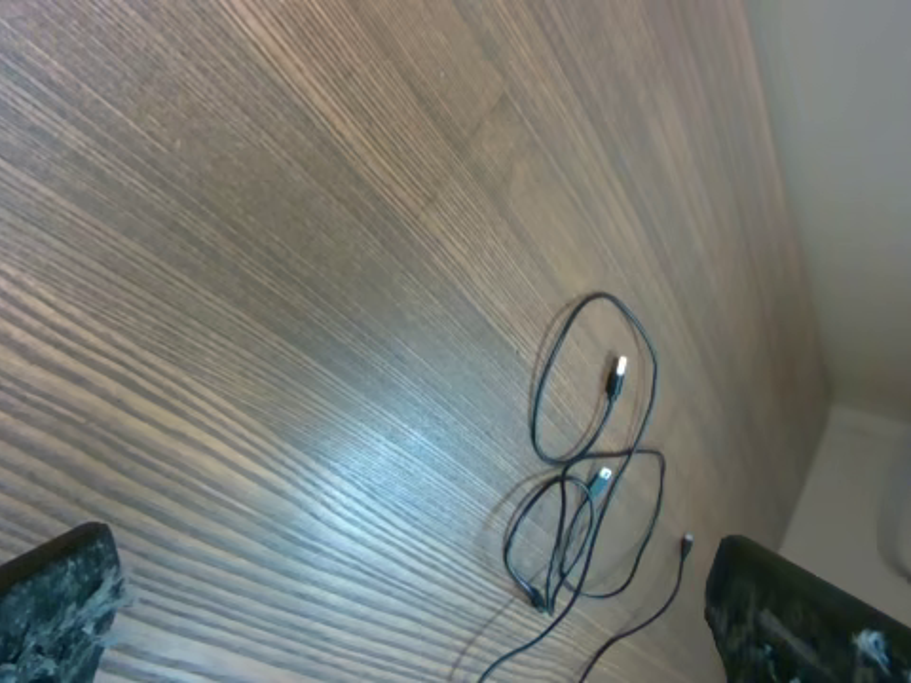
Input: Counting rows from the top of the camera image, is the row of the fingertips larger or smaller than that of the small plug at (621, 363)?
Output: The row number is larger for the fingertips.
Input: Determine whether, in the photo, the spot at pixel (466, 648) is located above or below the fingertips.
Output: In the photo, the spot at pixel (466, 648) is below the fingertips.
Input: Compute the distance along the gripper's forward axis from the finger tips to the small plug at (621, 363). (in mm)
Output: The axial distance from the jaws to the small plug at (621, 363) is 357 millimeters.
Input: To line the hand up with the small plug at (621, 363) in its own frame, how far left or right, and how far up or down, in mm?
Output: The alignment correction needed for the small plug at (621, 363) in the gripper's own frame is 156 millimeters right and 155 millimeters down.
